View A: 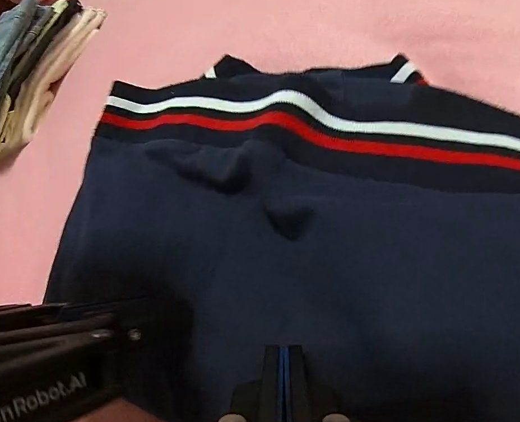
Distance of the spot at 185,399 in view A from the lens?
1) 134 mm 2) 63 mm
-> 1) 134 mm
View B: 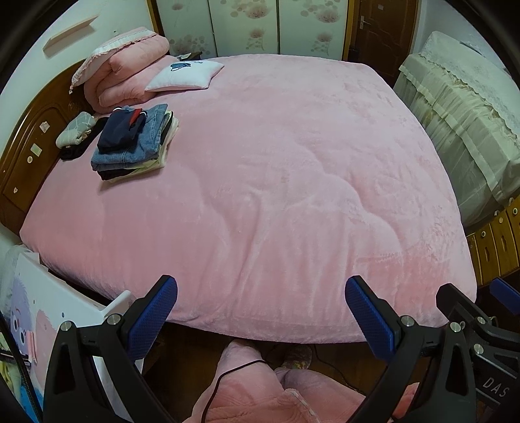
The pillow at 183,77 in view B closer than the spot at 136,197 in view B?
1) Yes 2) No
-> 2) No
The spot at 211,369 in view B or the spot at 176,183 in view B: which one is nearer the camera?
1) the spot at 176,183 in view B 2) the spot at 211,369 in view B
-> 1) the spot at 176,183 in view B
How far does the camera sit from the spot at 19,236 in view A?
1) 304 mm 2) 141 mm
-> 1) 304 mm
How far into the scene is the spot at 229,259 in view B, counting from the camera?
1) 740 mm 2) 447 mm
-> 2) 447 mm
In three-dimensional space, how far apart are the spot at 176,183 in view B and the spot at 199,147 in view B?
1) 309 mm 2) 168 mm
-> 2) 168 mm
